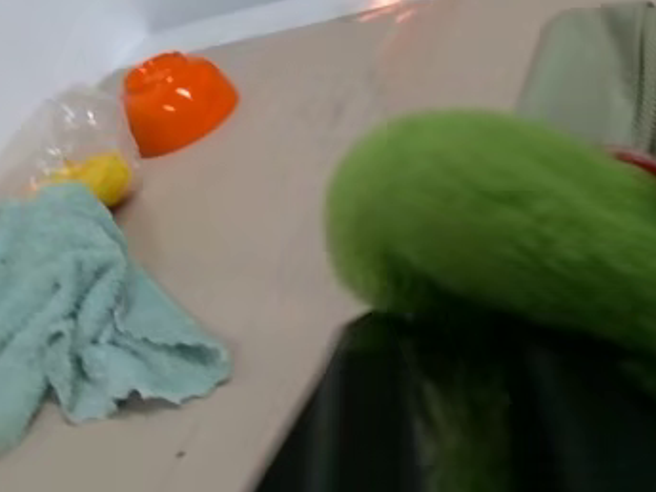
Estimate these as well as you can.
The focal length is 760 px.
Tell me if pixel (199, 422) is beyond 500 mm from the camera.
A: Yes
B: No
B
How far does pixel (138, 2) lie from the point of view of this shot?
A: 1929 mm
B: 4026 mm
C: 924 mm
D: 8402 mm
C
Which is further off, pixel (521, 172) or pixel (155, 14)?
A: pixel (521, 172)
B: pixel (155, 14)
B
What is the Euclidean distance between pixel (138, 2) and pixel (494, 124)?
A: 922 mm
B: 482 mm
A
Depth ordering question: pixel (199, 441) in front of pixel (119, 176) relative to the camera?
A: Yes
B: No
A
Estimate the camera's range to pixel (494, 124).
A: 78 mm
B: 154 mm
A
